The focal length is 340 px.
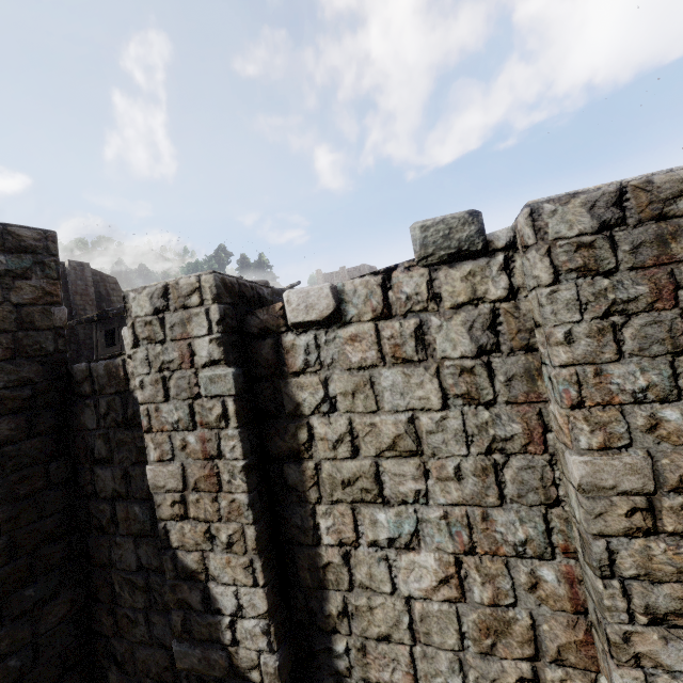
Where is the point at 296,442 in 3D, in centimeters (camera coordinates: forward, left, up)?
(380, 50, -112)

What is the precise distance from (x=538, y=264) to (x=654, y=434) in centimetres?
152

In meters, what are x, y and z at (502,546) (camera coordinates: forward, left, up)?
(3.21, -1.51, -1.93)

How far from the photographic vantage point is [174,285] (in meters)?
3.75

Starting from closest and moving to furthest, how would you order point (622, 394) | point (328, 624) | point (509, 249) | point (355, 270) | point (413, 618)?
point (622, 394), point (509, 249), point (413, 618), point (328, 624), point (355, 270)

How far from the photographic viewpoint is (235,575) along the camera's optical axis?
11.8 feet

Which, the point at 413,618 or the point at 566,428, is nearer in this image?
the point at 566,428

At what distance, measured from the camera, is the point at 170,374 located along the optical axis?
3.79 metres

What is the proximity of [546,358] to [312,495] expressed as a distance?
107 inches

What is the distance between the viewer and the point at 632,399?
8.40ft

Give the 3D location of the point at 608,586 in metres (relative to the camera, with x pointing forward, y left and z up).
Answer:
(2.62, -2.05, -1.88)

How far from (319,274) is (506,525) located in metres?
68.3

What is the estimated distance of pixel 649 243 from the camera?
2512 millimetres

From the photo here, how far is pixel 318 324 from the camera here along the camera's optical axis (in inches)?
144

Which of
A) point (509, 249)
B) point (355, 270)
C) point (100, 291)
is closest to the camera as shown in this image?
point (509, 249)

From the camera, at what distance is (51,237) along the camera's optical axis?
4992mm

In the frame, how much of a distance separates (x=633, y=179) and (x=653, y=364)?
4.51 ft

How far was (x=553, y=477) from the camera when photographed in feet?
10.1

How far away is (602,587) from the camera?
2.65 m

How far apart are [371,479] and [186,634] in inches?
108

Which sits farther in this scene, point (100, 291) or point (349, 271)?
point (349, 271)

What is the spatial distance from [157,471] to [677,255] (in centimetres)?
516

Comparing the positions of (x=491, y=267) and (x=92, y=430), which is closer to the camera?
(x=491, y=267)
